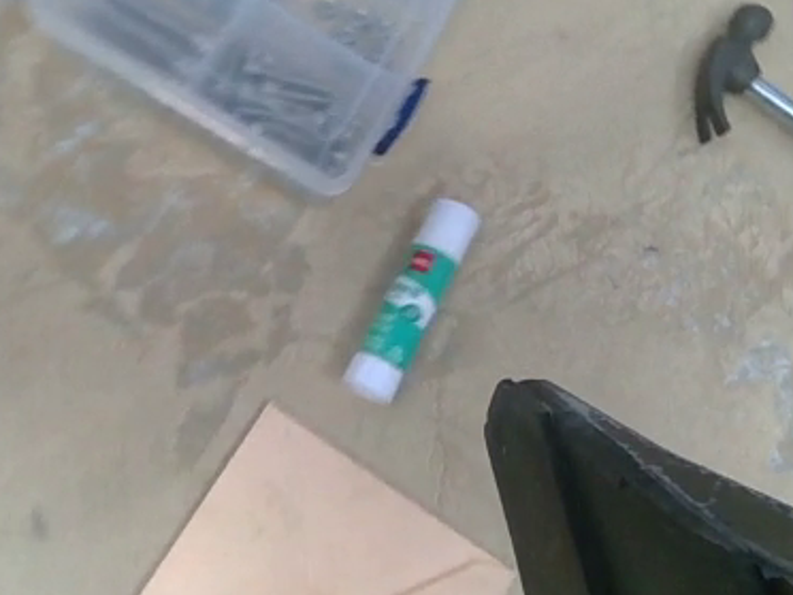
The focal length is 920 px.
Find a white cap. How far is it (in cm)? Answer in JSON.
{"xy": [369, 376], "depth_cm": 33.7}
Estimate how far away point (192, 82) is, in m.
0.323
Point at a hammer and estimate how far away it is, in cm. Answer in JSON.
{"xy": [727, 67], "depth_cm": 39.3}
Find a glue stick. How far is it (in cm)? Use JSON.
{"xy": [414, 299], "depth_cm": 34.3}
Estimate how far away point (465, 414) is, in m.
0.352
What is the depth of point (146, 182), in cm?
35.3
